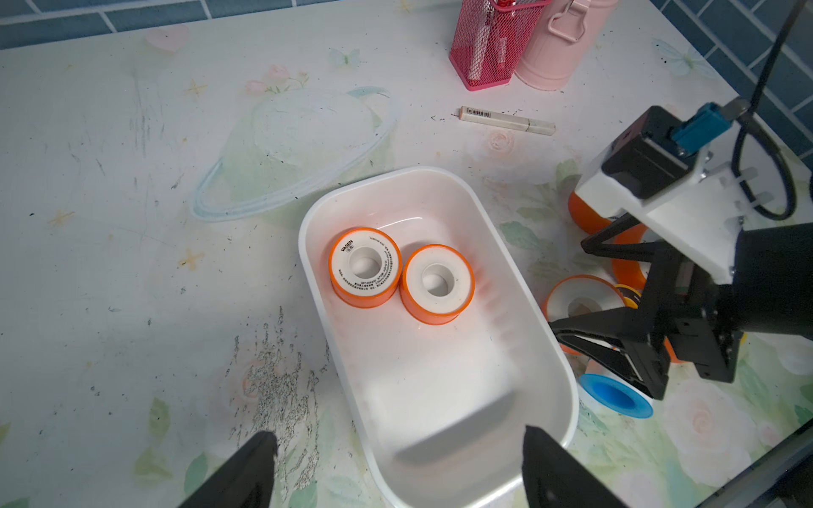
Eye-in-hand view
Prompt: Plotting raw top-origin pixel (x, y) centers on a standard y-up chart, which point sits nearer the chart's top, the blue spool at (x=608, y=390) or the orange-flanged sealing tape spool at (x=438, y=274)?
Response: the blue spool

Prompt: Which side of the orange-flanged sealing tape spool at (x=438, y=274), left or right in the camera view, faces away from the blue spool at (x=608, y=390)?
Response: left

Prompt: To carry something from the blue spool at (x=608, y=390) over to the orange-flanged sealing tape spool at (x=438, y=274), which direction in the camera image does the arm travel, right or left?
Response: left

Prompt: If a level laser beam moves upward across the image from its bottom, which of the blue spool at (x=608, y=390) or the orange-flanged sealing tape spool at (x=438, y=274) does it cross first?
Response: the blue spool

